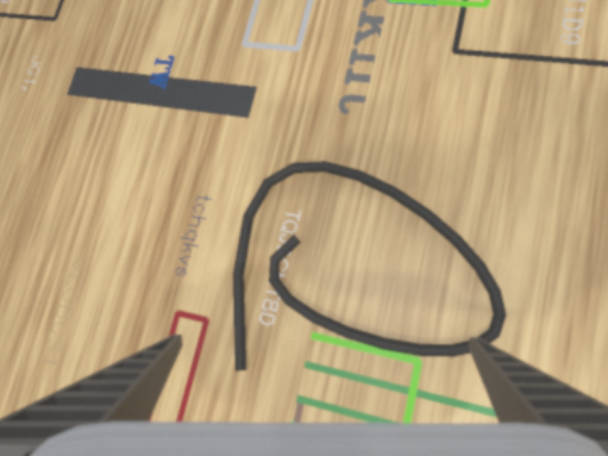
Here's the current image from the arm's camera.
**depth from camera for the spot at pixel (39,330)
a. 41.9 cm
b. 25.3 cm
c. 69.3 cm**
b. 25.3 cm

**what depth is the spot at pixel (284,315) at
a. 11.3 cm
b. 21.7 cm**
b. 21.7 cm

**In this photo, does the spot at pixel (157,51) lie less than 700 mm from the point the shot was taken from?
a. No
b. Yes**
b. Yes

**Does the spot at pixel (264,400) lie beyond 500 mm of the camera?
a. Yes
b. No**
b. No

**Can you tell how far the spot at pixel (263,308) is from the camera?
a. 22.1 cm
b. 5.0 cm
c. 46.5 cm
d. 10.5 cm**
a. 22.1 cm

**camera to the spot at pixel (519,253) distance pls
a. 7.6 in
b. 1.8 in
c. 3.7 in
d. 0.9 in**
a. 7.6 in

